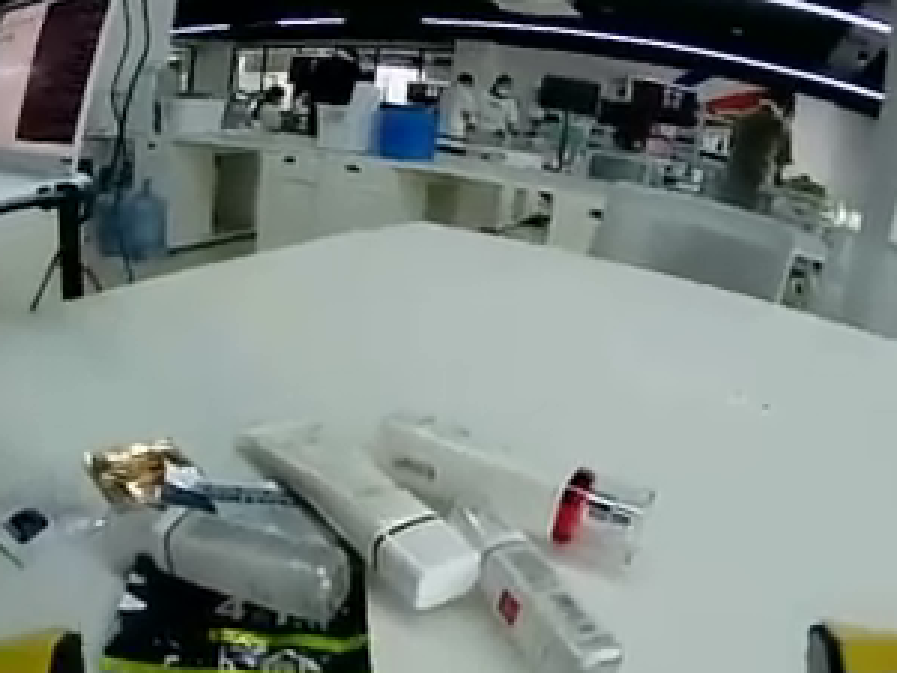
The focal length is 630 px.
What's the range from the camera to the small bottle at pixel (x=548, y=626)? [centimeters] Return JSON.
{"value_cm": 24.7}
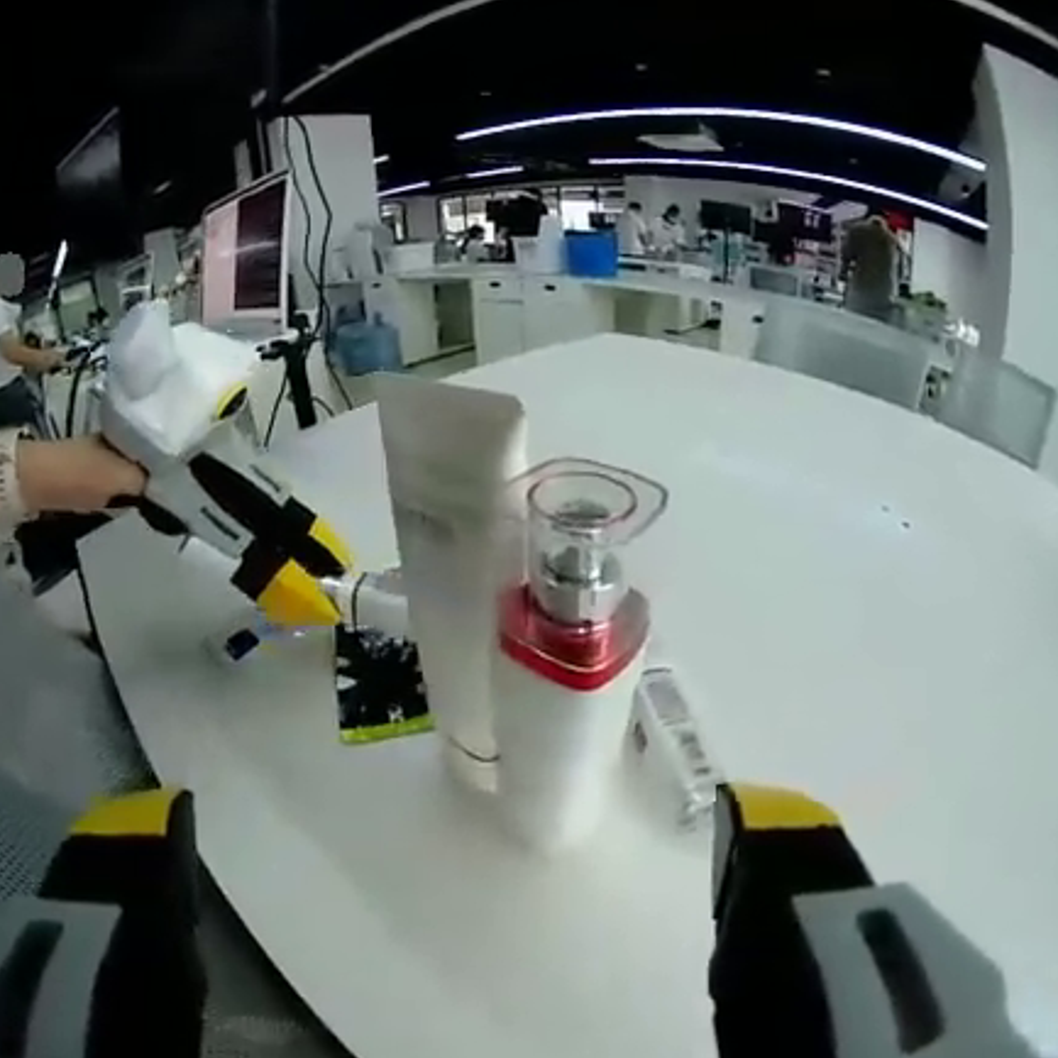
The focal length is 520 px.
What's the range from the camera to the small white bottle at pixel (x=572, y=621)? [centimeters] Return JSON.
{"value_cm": 13.3}
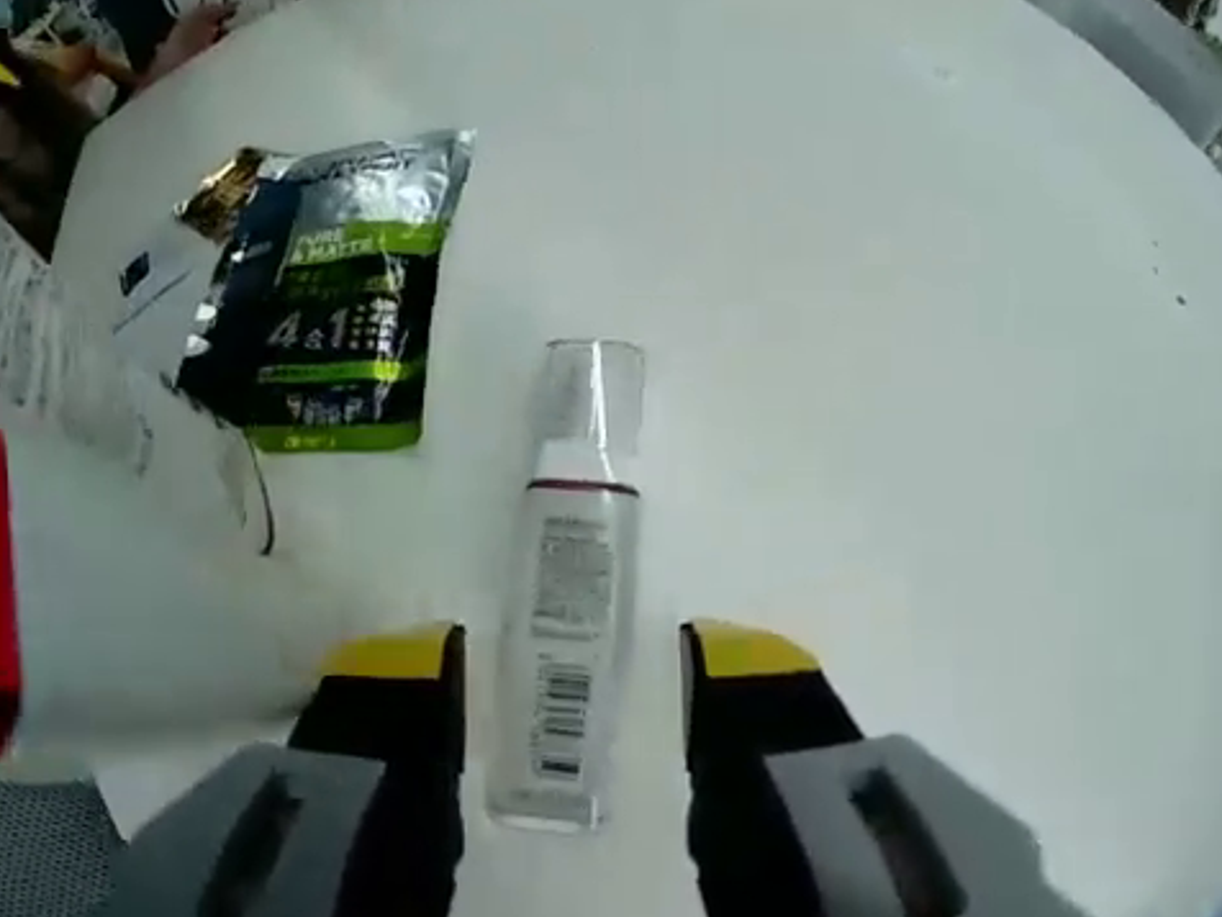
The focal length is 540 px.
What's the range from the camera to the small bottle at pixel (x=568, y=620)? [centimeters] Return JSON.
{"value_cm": 10.7}
